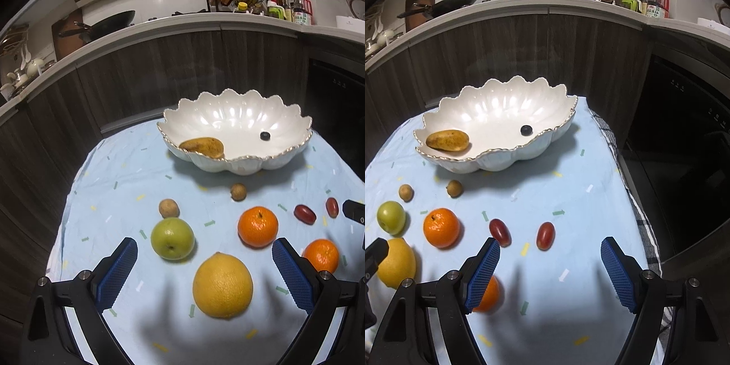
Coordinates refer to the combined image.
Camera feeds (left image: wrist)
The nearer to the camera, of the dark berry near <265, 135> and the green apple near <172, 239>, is the green apple.
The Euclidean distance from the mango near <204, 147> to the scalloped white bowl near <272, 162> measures 10 cm.
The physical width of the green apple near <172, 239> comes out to 5 cm.
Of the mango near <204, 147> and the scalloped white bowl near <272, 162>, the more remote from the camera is the mango.
